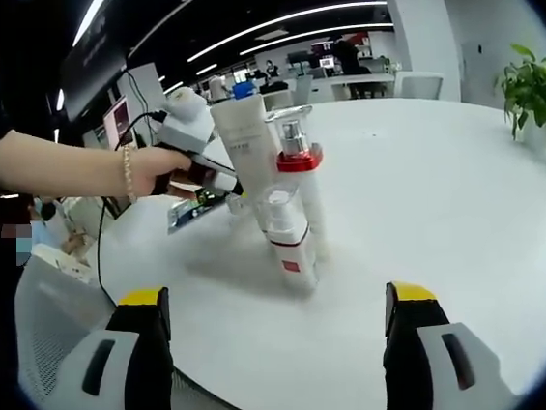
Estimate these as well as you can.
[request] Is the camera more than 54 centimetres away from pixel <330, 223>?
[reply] no
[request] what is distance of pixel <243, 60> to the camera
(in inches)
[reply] about 177.2 inches
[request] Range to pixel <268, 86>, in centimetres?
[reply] about 243.7 centimetres
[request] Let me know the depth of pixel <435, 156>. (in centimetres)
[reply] about 32.8 centimetres
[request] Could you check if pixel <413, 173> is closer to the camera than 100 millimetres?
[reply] no
